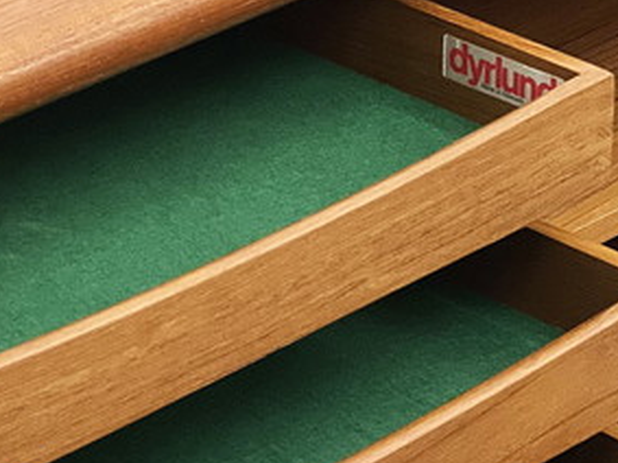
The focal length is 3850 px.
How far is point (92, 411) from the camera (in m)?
1.676
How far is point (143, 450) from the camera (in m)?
1.848
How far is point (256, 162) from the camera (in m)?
1.859
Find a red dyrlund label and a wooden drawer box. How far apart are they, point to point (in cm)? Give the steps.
Red dyrlund label: pixel (494, 73), depth ≈ 186.5 cm
Wooden drawer box: pixel (99, 256), depth ≈ 177.9 cm
Offset across the image ≈ 21.2 cm
Depth offset = 186.5 − 177.9 = 8.6 cm
Straight-line distance = √(offset across the image² + depth offset²) = √(21.2² + 8.6²) = 22.9 cm
